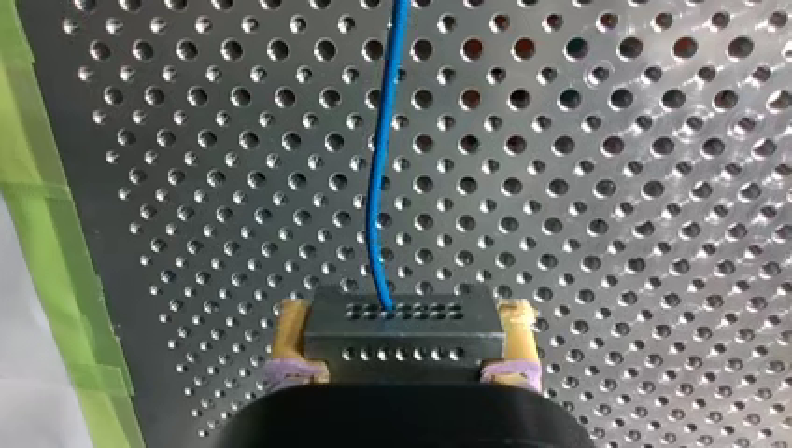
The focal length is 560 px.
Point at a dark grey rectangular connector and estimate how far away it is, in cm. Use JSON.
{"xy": [424, 342], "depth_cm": 11.1}
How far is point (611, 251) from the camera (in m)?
0.265
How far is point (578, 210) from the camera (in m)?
0.258
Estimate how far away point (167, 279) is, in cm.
31.1
